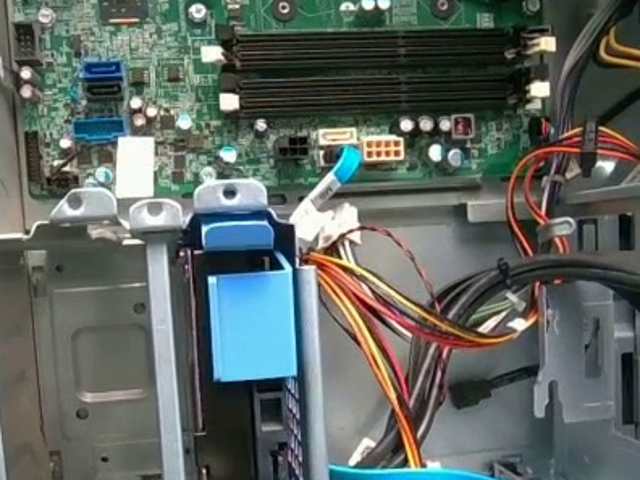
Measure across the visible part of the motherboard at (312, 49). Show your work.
True span ≈ 23.2 cm
Edges: (13, 49), (545, 49)
Span in pixels = 545 - 13 = 532 px
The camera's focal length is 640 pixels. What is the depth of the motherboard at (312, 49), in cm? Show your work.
Distance = focal length · true span / span in pixels = 640 · 23.2 / 532 = 27.9 cm
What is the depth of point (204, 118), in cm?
28.6
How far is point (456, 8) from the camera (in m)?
0.295
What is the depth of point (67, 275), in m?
0.300
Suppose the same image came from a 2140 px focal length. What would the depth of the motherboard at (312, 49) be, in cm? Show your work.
Distance = focal length · true span / span in pixels = 2140 · 23.2 / 532 = 93.3 cm
